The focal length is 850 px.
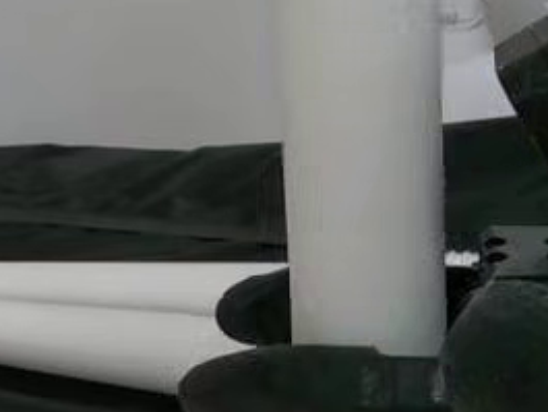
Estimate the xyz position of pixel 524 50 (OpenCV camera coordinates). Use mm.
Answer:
(54, -34, 200)

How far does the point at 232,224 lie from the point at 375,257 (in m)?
0.310

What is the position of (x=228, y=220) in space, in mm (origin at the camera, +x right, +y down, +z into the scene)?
(-29, 9, 530)

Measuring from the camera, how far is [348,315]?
220mm

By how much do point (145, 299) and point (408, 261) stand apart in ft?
0.685

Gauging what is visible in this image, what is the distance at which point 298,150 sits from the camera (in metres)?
0.219

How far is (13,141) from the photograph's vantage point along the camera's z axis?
0.715 meters

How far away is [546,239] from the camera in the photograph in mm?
235

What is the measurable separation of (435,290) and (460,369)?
118 millimetres

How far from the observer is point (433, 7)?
0.694 ft

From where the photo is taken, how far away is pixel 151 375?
367 mm

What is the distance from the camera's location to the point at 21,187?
0.640m

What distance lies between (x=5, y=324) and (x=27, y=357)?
0.023m

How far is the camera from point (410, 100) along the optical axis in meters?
0.211

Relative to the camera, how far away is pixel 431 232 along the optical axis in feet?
0.716

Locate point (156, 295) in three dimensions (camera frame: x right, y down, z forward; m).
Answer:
(-0.056, 0.042, 0.400)
